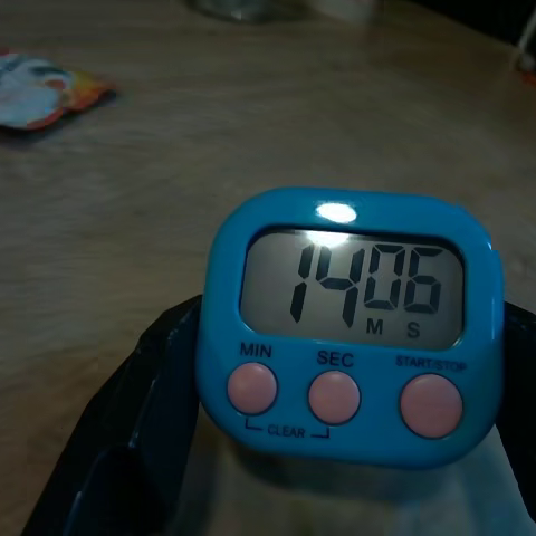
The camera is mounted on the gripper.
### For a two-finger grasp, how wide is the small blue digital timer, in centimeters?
Something like 6.0 centimeters.

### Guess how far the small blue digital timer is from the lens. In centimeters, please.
Around 9.0 centimeters.

